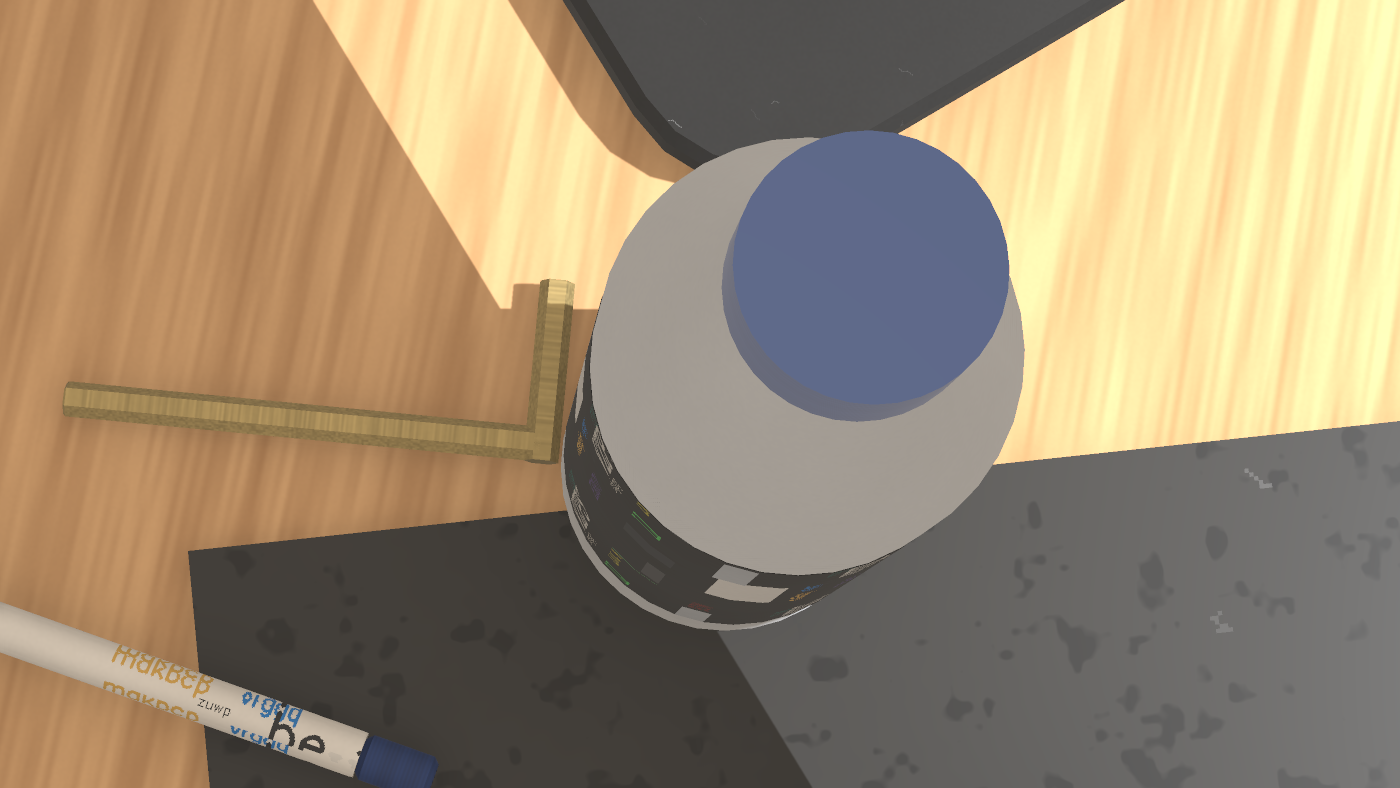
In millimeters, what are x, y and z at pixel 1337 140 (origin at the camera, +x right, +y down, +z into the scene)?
(110, -44, 502)

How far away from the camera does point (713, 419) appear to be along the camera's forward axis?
34.0 centimetres

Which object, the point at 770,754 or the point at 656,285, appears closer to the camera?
the point at 656,285

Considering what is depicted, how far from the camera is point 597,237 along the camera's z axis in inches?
19.25

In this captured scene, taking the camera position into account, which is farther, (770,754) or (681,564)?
(770,754)

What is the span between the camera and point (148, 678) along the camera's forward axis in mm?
462

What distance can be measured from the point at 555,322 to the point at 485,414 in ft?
0.06

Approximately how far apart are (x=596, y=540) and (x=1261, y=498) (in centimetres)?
11.7

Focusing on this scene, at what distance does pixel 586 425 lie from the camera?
1.296 feet

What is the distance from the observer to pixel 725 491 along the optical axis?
0.35 metres

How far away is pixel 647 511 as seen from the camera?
37.6 centimetres

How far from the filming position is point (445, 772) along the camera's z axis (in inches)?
18.53

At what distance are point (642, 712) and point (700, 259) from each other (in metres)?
0.15

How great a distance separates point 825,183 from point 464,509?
181mm

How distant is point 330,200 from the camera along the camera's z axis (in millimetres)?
486

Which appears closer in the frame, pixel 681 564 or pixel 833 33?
pixel 681 564

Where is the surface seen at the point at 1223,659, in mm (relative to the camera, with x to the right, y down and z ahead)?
(87, 44, 484)
